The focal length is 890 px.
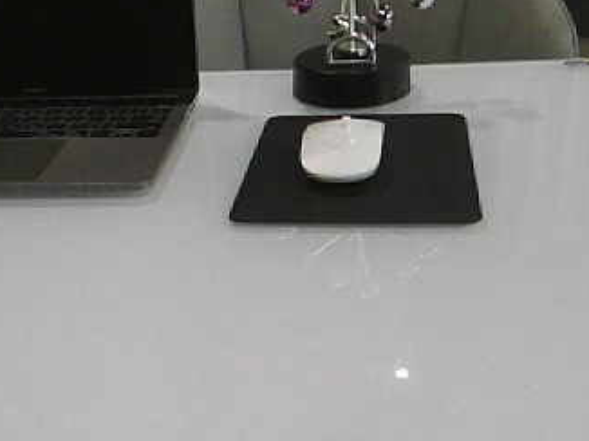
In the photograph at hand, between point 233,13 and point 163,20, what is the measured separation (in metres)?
0.262

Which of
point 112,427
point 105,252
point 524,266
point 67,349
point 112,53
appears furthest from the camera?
point 112,53

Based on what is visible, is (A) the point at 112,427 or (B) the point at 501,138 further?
(B) the point at 501,138

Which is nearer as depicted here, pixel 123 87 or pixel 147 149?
pixel 147 149

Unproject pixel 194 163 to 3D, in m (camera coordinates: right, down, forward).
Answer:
(-0.077, -0.043, 0.679)

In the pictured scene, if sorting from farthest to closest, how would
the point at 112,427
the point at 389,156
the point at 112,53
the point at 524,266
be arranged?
1. the point at 112,53
2. the point at 389,156
3. the point at 524,266
4. the point at 112,427

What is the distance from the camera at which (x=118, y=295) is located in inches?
19.74

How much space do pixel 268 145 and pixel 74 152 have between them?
150 millimetres

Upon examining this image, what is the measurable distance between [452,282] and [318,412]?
0.137m

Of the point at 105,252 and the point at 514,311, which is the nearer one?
the point at 514,311

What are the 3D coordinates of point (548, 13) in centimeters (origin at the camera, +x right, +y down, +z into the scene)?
(25.3, -20.6, 92.3)

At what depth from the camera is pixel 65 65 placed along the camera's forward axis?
812 millimetres

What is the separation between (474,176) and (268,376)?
26.9cm

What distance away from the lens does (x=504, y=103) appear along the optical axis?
76.8 centimetres

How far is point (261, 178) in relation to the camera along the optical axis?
25.28 inches

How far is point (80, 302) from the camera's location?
19.48 inches

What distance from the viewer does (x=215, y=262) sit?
1.748 feet

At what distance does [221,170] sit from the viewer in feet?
2.171

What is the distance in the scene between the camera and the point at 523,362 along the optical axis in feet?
1.407

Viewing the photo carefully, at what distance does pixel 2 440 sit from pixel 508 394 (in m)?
0.229

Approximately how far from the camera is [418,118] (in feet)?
2.437

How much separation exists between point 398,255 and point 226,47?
1.850 feet

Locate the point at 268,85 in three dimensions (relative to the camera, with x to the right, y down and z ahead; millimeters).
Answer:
(-25, -126, 846)
